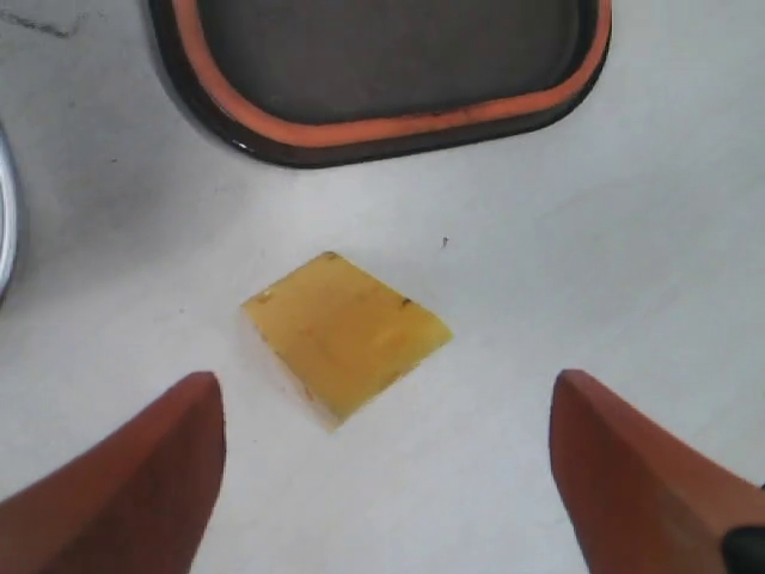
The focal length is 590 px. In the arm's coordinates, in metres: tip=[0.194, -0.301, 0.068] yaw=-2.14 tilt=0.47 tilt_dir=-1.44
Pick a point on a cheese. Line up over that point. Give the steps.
Cheese: pixel (346, 339)
Going straight down, the gripper lands at: (377, 408)
Offset right in the image ≈ -0.002 m
Offset up in the image ≈ 0.012 m
Image right, in the arm's axes = (cos(yaw), sin(yaw)) = (cos(-2.14), sin(-2.14)) = (-0.539, -0.842)
Image up, in the arm's axes = (-sin(yaw), cos(yaw)) = (0.842, -0.539)
Move = offset right × image right + offset up × image up = -0.002 × (-0.539, -0.842) + 0.012 × (0.842, -0.539) = (0.011, -0.005) m
New position = tip + move = (0.194, -0.301) + (0.011, -0.005) = (0.205, -0.306) m
Length of the move = √(0.011² + (-0.005)²) = 0.012 m
Lined up to begin with (within 0.02 m)? 0.012 < 0.02, so yes
